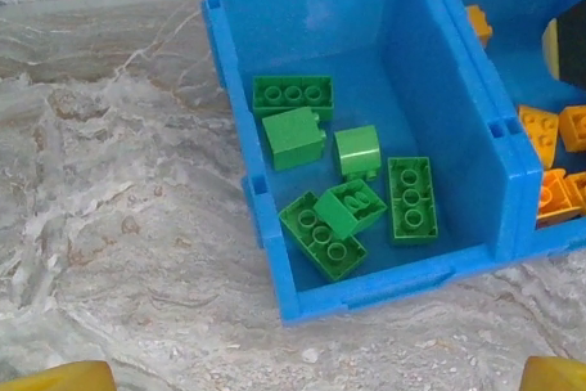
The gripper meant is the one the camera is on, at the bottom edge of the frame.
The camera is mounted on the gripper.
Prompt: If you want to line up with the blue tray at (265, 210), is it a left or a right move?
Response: left

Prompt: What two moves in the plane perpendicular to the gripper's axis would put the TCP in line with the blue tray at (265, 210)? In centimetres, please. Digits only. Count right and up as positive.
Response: (-2.6, -5.2)

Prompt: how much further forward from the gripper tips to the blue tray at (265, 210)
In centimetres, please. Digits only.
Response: 17.4

